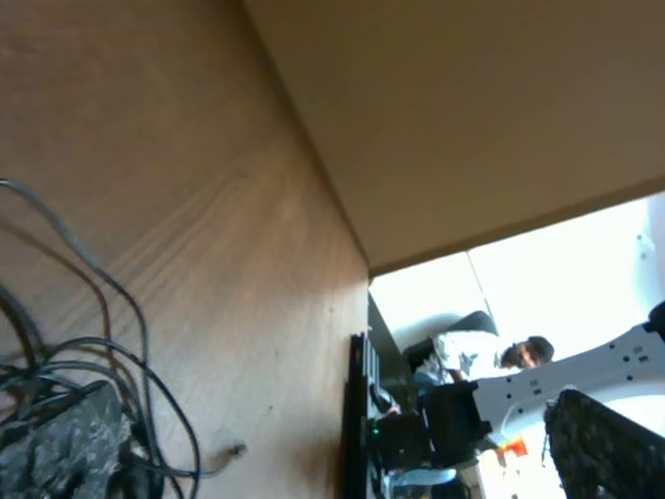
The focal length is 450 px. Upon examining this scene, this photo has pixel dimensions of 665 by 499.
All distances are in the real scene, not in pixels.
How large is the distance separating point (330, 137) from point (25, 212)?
687mm

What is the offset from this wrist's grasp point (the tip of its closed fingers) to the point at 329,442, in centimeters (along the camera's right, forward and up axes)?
(-0.5, 40.0, -17.9)

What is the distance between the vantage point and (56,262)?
25.1cm

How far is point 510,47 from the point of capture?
0.78 meters

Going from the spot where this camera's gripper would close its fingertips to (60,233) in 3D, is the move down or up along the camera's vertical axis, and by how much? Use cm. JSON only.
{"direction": "up", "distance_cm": 4.3}

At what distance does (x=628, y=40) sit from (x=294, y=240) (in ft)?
2.21

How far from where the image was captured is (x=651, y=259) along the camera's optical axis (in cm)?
218.2

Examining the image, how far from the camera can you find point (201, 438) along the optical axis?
309 mm

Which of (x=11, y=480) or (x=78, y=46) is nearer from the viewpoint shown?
(x=11, y=480)

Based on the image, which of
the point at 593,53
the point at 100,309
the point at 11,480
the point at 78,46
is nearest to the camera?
the point at 11,480

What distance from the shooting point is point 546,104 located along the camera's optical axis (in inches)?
32.00

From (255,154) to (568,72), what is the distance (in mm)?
588

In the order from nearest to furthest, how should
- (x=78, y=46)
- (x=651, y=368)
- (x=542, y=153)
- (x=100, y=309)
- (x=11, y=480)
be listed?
(x=11, y=480), (x=100, y=309), (x=78, y=46), (x=651, y=368), (x=542, y=153)

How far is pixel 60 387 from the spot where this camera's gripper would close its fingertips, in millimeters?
194

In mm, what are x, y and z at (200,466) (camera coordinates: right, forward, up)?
(-87, 298, -144)

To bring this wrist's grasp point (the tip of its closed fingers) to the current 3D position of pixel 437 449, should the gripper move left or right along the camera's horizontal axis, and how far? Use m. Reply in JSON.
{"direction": "right", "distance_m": 0.119}

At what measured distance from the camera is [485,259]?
2253 millimetres

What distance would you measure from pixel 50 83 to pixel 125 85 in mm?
84

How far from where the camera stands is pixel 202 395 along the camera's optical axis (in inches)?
12.87

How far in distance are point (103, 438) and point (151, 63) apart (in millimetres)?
415

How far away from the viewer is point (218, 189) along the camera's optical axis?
461 millimetres

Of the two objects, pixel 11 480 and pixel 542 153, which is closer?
pixel 11 480

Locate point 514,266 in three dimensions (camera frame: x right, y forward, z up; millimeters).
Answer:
(927, 2259, -88)

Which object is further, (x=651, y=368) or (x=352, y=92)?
(x=352, y=92)

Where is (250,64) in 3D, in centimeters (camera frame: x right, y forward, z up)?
(-12.8, 70.3, 28.8)

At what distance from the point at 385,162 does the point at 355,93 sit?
0.14m

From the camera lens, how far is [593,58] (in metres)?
0.77
